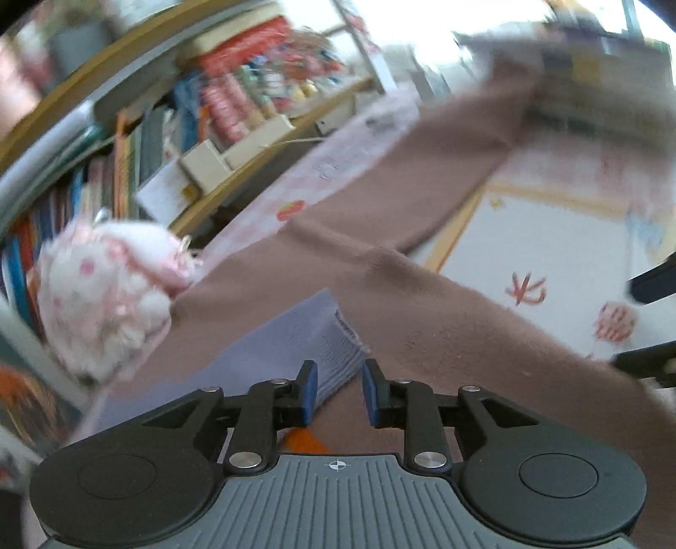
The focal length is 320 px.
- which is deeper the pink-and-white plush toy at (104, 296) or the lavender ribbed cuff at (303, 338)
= pink-and-white plush toy
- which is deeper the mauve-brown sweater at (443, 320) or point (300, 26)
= point (300, 26)
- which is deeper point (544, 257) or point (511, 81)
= point (511, 81)
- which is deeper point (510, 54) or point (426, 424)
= point (510, 54)
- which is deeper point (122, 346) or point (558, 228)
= point (122, 346)
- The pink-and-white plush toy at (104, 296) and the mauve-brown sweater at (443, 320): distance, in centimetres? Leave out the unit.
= 33.7
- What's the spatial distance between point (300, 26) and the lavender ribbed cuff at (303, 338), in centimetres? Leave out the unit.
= 60.6
